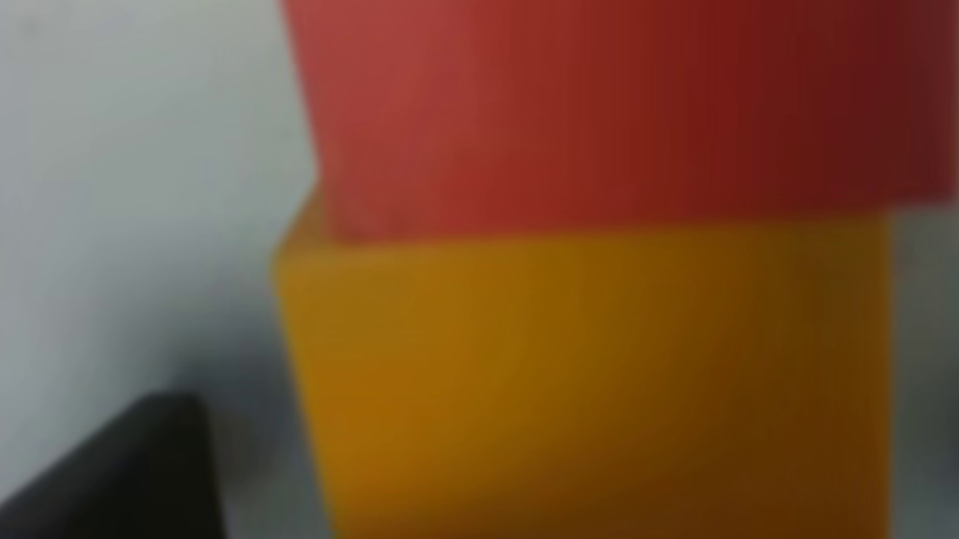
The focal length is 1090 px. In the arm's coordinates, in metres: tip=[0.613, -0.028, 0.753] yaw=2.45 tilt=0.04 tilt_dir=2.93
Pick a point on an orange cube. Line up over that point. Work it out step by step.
Orange cube: pixel (585, 406)
Where the gripper would land: (595, 439)
Gap right in the image ≈ -0.003 m
Gap up in the image ≈ 0.021 m
Image right, in the arm's axes = (cos(yaw), sin(yaw)) = (cos(2.45), sin(2.45)) = (-0.770, 0.638)
Image up, in the arm's axes = (-sin(yaw), cos(yaw)) = (-0.638, -0.770)
Move = gap right · image right + gap up · image up = -0.003 · (-0.770, 0.638) + 0.021 · (-0.638, -0.770) = (-0.011, -0.018) m
Target = tip + move = (0.613, -0.028) + (-0.011, -0.018) = (0.602, -0.046) m
Length of the move = √((-0.011)² + (-0.018)²) = 0.021 m
Lined up already (within 0.02 m)? 0.021 ≥ 0.02, so no
